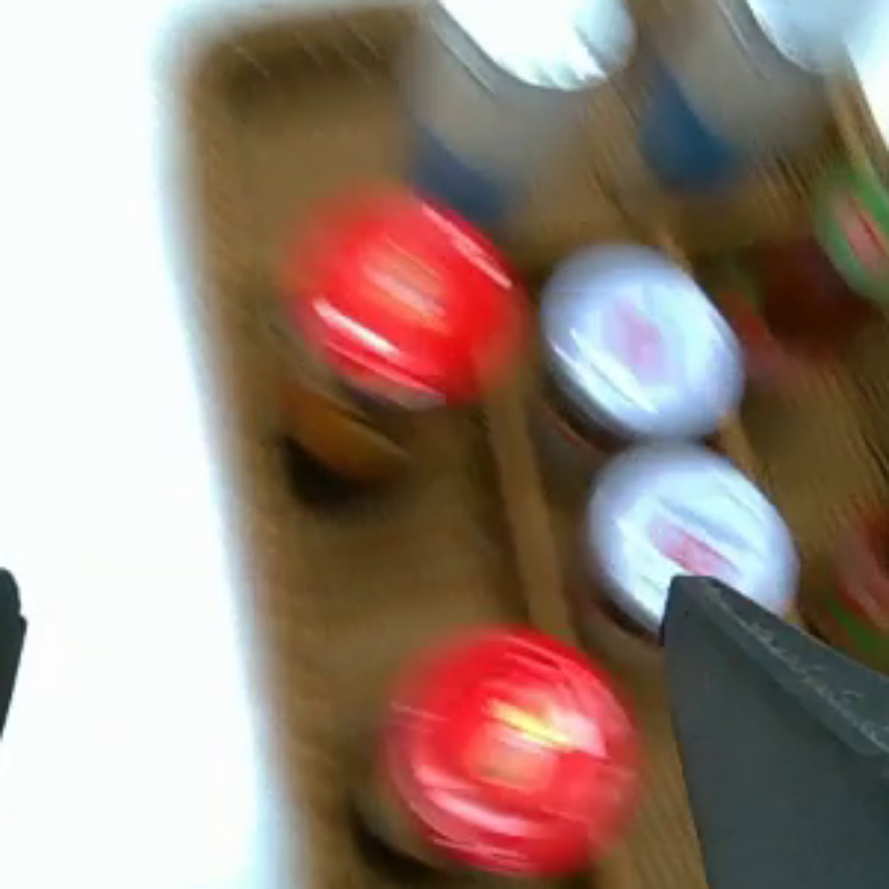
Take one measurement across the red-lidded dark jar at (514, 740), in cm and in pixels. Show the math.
Actual span ≈ 6.3 cm
Edge pixels: (473, 865), (549, 638)
Span in the image = √((549 - 473)² + (865 - 638)²) = 239 px
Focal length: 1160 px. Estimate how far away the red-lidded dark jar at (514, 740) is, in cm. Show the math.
Distance from the camera = focal length · actual span / span in the image = 1160 · 6.3 / 239 = 30.6 cm
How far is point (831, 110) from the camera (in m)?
0.49
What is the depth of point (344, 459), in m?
0.41
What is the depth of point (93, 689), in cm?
43.7
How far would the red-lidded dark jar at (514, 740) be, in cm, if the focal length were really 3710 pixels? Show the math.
Distance from the camera = focal length · actual span / span in the image = 3710 · 6.3 / 239 = 97.8 cm
